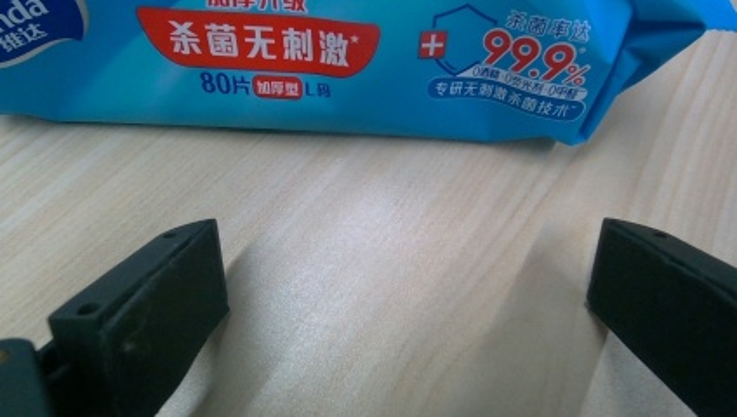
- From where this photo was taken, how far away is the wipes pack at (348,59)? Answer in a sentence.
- The distance between the lens and the wipes pack at (348,59) is 4 inches.
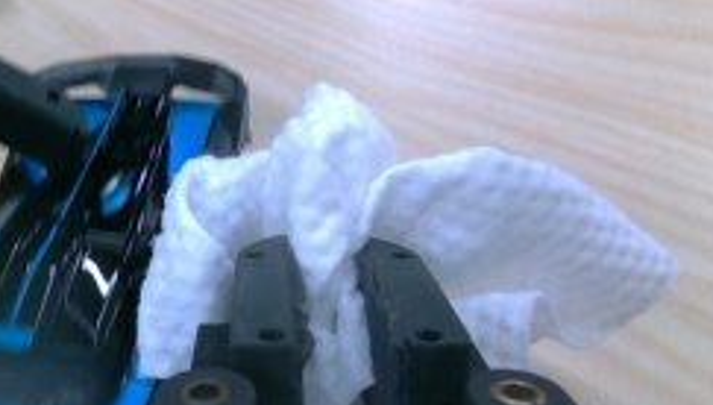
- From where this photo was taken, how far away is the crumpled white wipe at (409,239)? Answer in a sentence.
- The distance between the lens and the crumpled white wipe at (409,239) is 4 inches.
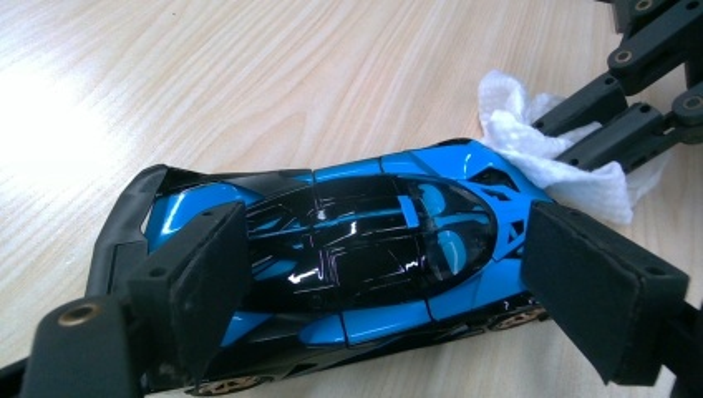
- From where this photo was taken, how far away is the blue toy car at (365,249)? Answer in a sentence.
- The distance between the lens and the blue toy car at (365,249) is 4 inches.
